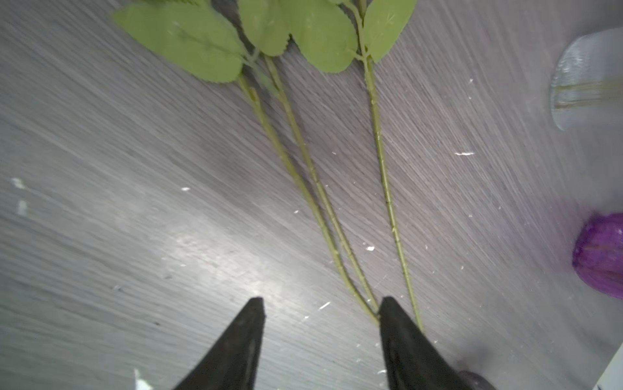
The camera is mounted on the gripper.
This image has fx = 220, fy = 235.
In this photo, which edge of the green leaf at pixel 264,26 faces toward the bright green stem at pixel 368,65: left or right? Right.
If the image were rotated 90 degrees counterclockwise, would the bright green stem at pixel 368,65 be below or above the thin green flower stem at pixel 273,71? Above.
